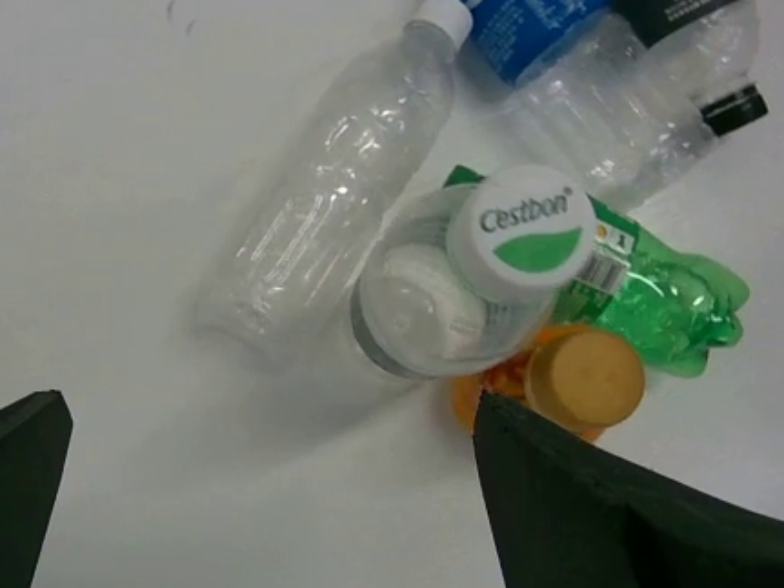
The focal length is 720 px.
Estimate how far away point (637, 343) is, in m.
0.355
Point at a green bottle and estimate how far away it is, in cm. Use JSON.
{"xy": [672, 301], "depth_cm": 34.4}
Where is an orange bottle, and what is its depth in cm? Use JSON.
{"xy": [577, 377], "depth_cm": 27.7}
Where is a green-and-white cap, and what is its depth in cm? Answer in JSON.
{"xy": [521, 235], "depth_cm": 16.9}
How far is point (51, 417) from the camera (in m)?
0.142
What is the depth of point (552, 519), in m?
0.104
